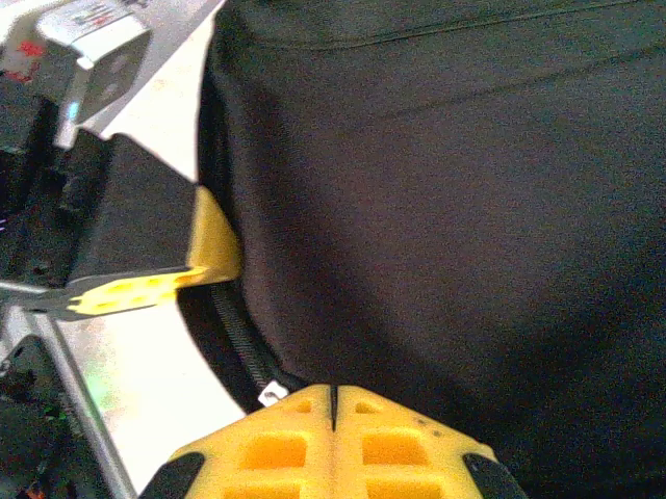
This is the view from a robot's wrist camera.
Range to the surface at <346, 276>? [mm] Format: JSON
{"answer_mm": 178}

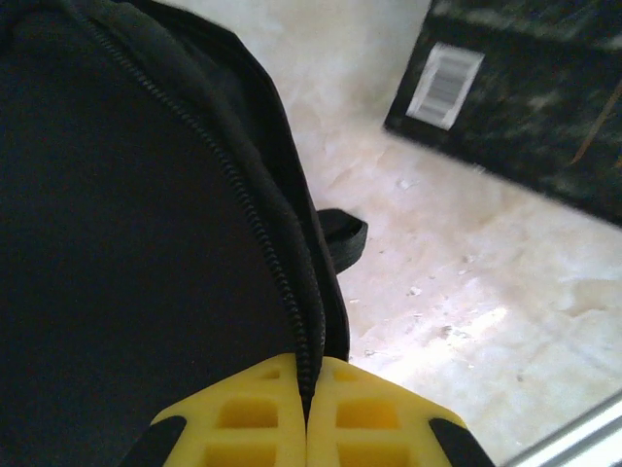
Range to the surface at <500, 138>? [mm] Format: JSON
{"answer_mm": 200}

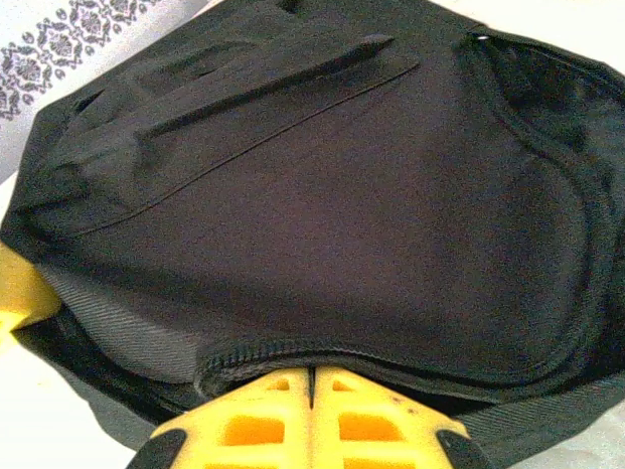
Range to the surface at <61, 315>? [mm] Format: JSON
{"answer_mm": 176}

